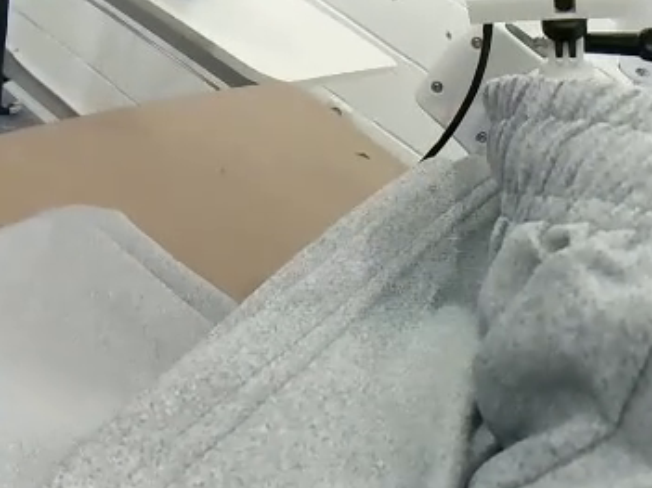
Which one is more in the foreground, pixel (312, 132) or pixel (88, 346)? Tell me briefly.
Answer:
Closer: pixel (88, 346)
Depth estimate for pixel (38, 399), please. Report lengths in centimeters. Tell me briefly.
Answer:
Around 26.1 cm.
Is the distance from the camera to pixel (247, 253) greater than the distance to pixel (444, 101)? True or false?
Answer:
true
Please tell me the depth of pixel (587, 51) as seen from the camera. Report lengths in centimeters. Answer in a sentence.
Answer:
Its depth is about 26.9 cm.
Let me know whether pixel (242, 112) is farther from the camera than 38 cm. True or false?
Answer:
true
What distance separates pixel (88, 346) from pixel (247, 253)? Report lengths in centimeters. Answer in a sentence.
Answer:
That's roughly 15.4 cm.
